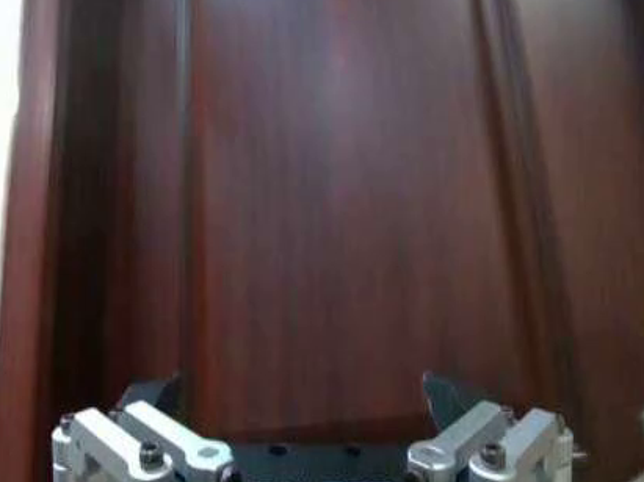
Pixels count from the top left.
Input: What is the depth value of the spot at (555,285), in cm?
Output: Somewhere near 49.6 cm.
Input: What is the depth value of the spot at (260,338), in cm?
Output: Somewhere near 60.2 cm.
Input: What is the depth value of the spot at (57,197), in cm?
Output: Somewhere near 63.2 cm.
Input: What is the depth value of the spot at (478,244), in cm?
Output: Somewhere near 53.3 cm.
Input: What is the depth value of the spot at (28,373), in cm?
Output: Somewhere near 57.2 cm.
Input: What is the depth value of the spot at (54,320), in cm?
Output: Somewhere near 60.2 cm.
